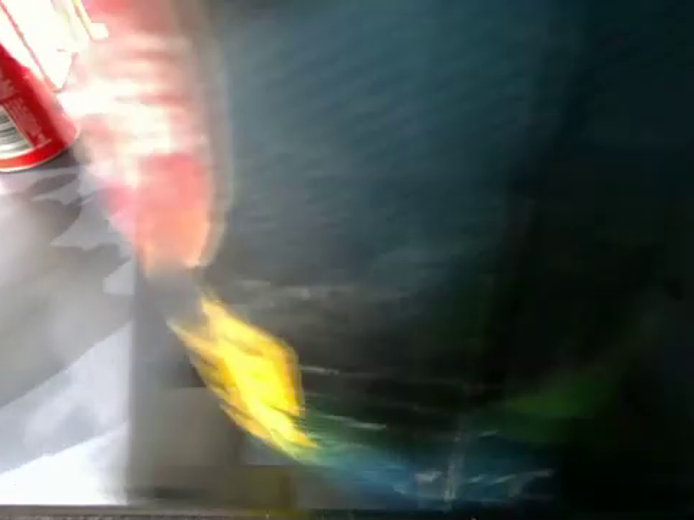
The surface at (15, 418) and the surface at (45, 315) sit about 2.2in from each other.
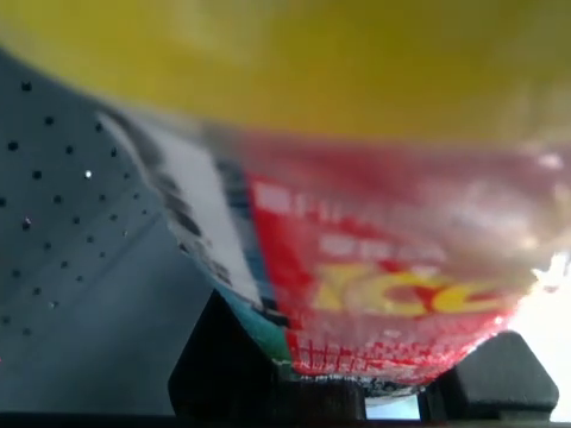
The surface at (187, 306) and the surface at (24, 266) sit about 4.5in from each other.
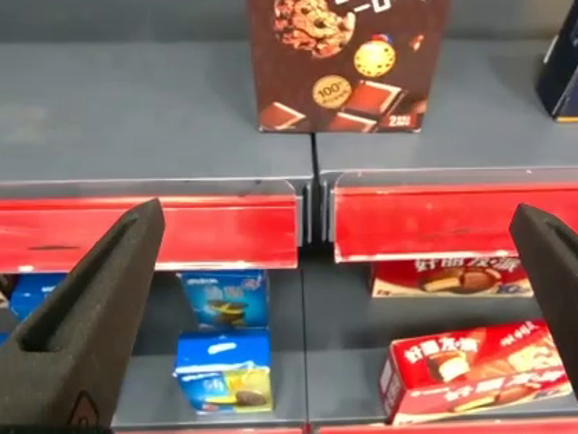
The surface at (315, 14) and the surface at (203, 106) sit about 3.8in from each other.
